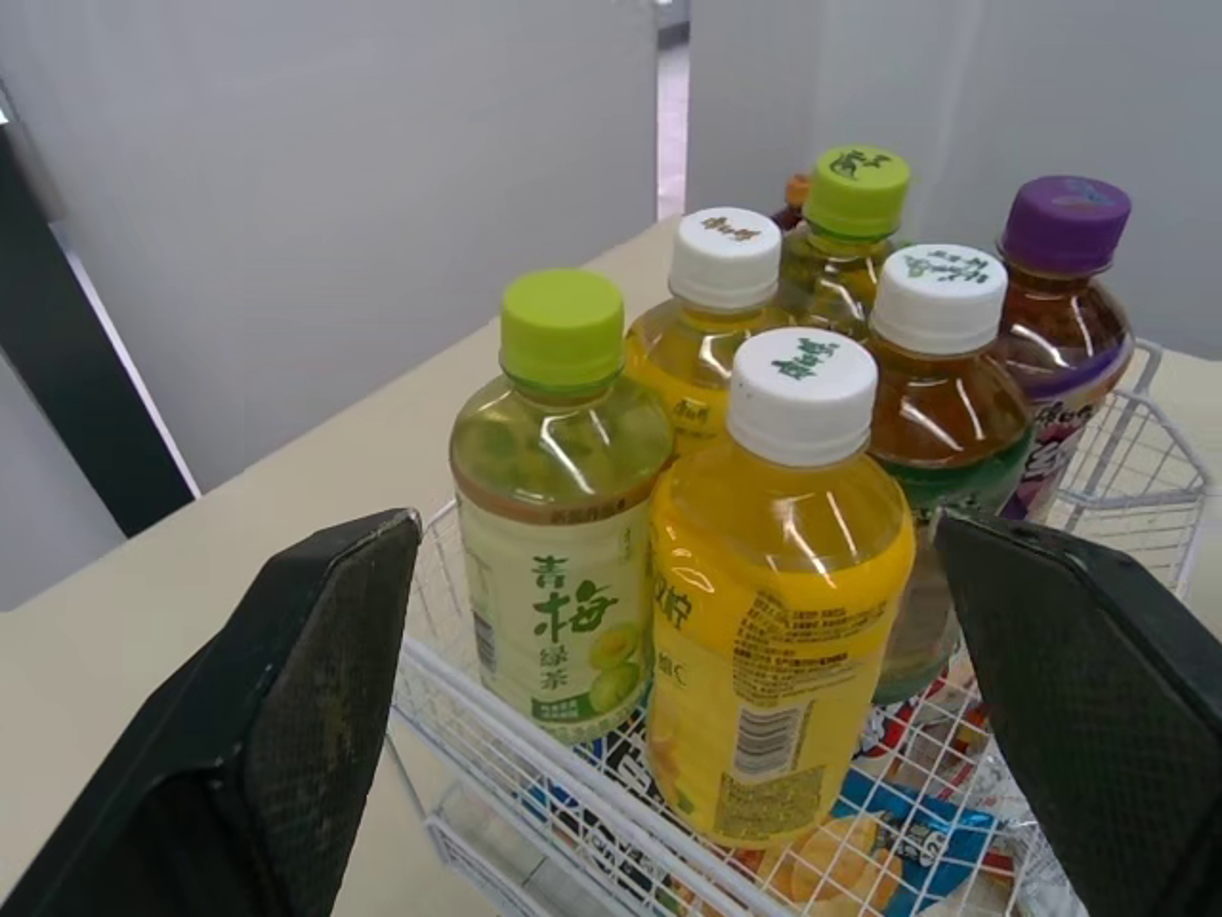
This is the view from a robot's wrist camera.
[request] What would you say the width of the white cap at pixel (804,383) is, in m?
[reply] 0.029 m.
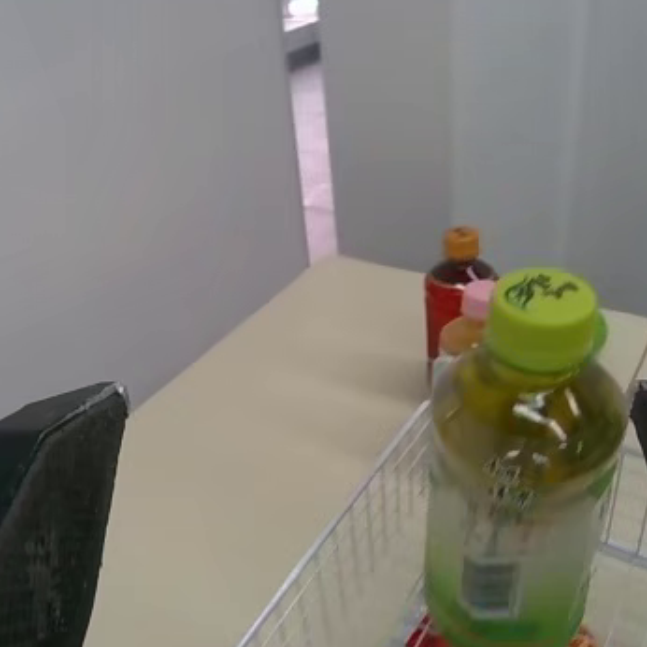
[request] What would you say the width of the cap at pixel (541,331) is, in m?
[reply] 0.027 m.
